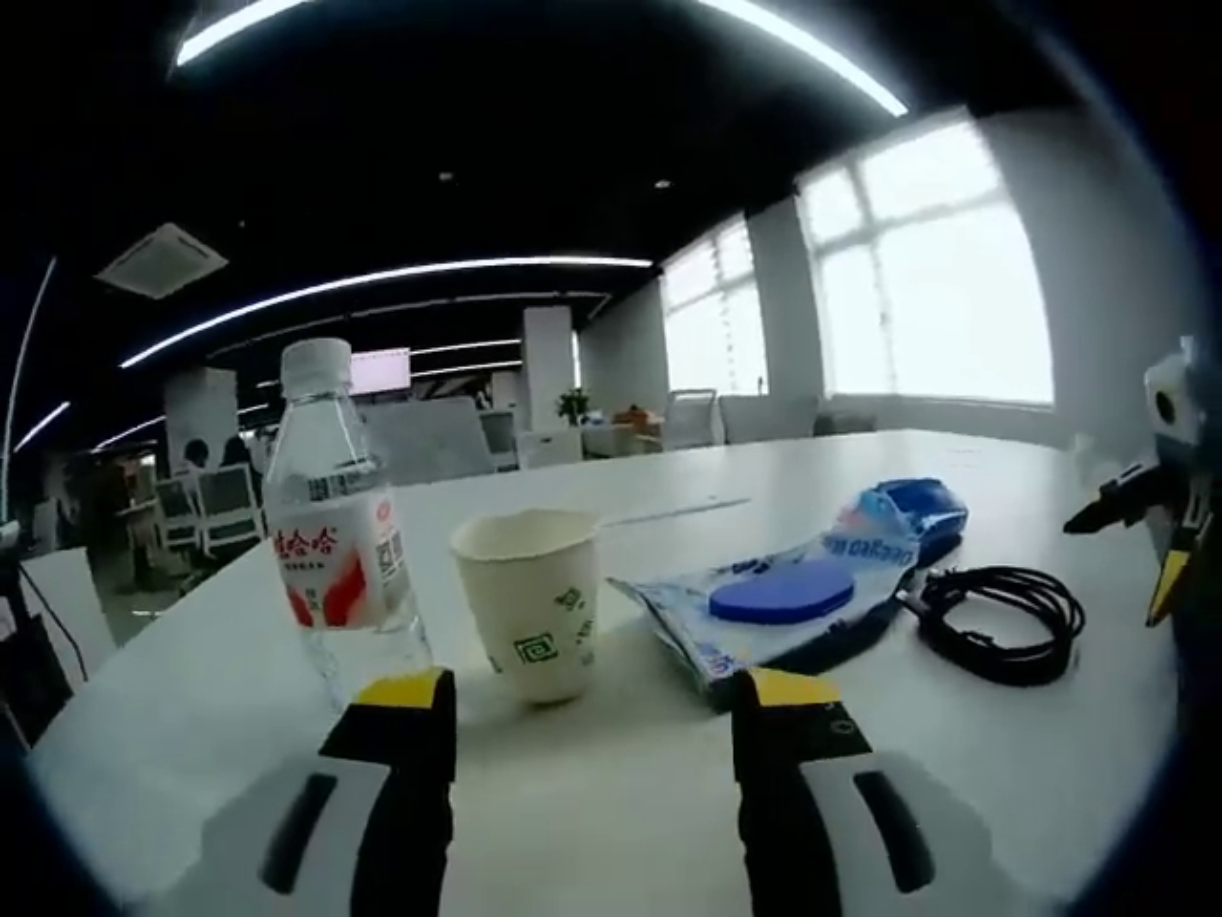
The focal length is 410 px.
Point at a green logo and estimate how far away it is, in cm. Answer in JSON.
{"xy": [537, 648], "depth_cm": 16.2}
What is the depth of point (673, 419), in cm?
269.2
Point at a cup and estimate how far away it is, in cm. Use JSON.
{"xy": [527, 564], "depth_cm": 15.2}
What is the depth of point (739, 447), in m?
1.113
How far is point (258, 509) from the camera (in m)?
2.081
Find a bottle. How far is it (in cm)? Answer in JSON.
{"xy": [329, 501], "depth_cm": 12.3}
